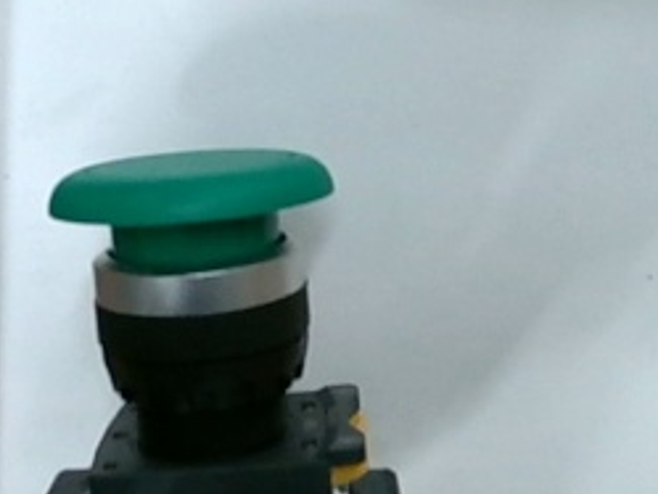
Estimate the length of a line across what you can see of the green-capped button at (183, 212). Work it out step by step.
Physical span ≈ 3.0 cm
Edges: (84, 222), (315, 199)
Span in the image = sqrt((315 - 84)^2 + (222 - 199)^2) = 232 px
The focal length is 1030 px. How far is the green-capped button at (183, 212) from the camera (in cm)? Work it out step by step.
Distance = focal length * physical span / span in the image = 1030 * 3.0 / 232 = 13.3 cm
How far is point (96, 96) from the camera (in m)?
0.179
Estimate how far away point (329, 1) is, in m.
0.179
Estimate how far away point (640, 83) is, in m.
0.182
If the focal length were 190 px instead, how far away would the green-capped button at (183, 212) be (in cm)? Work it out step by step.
Distance = focal length * physical span / span in the image = 190 * 3.0 / 232 = 2.5 cm
